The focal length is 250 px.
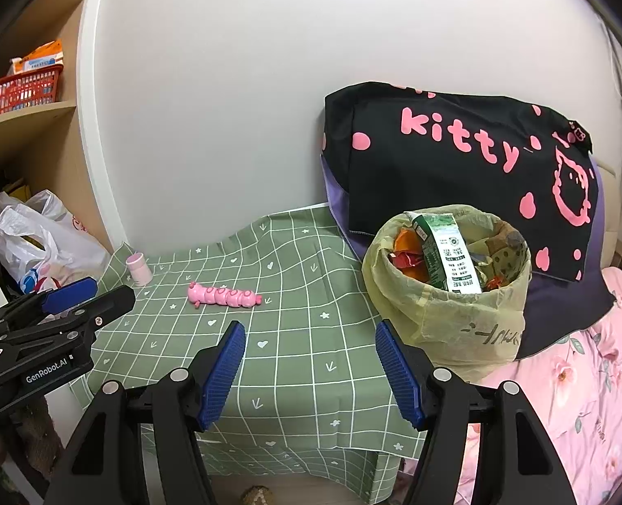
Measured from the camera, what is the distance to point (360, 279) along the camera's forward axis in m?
0.41

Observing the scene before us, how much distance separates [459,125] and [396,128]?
5.34 inches

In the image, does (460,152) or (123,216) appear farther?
(123,216)

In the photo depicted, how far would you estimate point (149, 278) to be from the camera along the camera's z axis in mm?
510

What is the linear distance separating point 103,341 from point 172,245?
31.2cm

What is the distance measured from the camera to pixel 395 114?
1.353 feet

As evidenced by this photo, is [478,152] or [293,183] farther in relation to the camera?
[293,183]

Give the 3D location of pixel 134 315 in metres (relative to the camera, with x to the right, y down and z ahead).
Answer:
(-0.352, 0.122, 0.402)

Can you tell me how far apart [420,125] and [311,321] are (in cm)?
40.6

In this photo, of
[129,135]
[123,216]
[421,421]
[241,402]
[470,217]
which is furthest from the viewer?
[123,216]

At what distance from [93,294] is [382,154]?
45.7 centimetres

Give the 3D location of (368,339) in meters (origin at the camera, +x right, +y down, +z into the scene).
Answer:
(0.080, 0.119, 0.325)

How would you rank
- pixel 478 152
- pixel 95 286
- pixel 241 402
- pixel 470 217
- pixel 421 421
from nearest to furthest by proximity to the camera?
pixel 421 421
pixel 95 286
pixel 241 402
pixel 470 217
pixel 478 152

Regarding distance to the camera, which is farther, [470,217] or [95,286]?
[470,217]

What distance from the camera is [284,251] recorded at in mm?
490

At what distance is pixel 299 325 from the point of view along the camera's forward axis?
0.37 meters

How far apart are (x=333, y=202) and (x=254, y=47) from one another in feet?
1.23

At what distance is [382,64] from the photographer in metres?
0.42

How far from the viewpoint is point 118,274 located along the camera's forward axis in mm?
466

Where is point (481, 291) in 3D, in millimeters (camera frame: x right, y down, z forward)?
(209, 46, 257)

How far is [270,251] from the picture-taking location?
20.06 inches

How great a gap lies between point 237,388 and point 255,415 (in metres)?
0.04

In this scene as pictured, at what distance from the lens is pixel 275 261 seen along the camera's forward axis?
499mm
